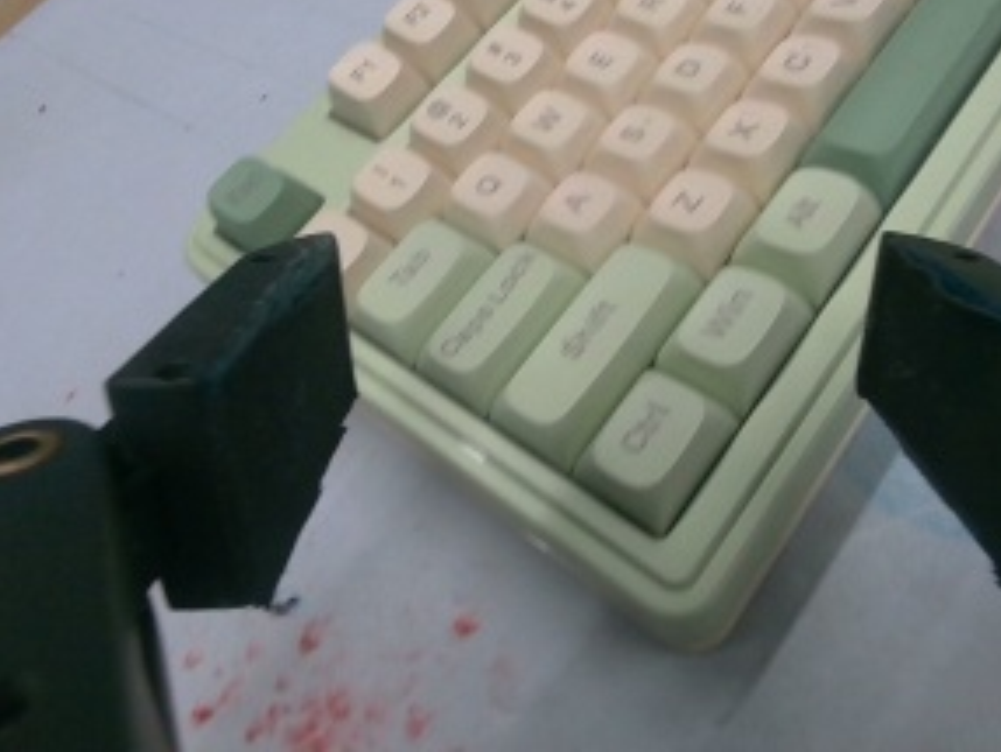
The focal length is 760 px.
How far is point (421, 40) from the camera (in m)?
0.171
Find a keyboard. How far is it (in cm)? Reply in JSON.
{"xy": [666, 96], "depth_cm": 15.1}
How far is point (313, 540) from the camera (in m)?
0.157
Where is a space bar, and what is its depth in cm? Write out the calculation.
Location: (873, 145)
Edges: (911, 15), (981, 67)
Size in pixels = sqrt((981 - 911)^2 + (67 - 15)^2) = 87 px
True size ≈ 1.6 cm
Depth = focal length * true size / size in pixels = 760 * 1.6 / 87 = 14.0 cm
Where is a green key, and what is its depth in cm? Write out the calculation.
Location: (260, 201)
Edges: (233, 243), (280, 174)
Size in pixels = sqrt((280 - 233)^2 + (243 - 174)^2) = 83 px
True size ≈ 1.8 cm
Depth = focal length * true size / size in pixels = 760 * 1.8 / 83 = 16.5 cm
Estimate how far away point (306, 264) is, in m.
0.097
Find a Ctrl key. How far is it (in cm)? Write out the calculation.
Location: (656, 445)
Edges: (617, 505), (696, 394)
Size in pixels = sqrt((696 - 617)^2 + (505 - 394)^2) = 136 px
True size ≈ 2.1 cm
Depth = focal length * true size / size in pixels = 760 * 2.1 / 136 = 11.7 cm
